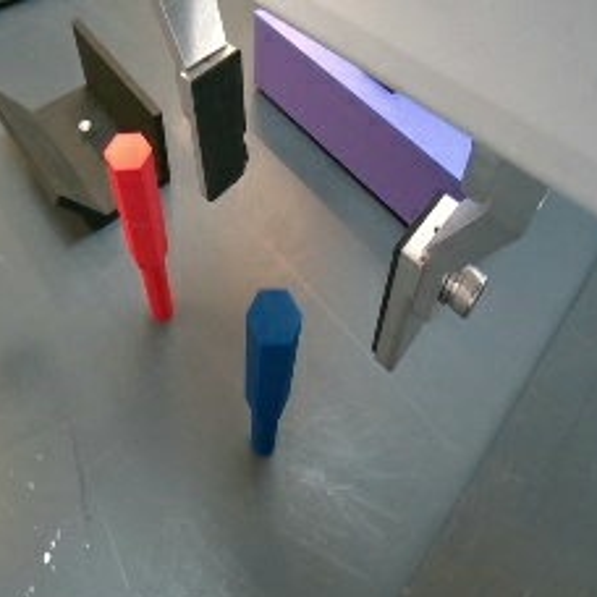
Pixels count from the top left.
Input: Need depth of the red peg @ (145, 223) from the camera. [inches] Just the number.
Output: 8.5
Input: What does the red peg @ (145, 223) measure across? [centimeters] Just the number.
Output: 2.0
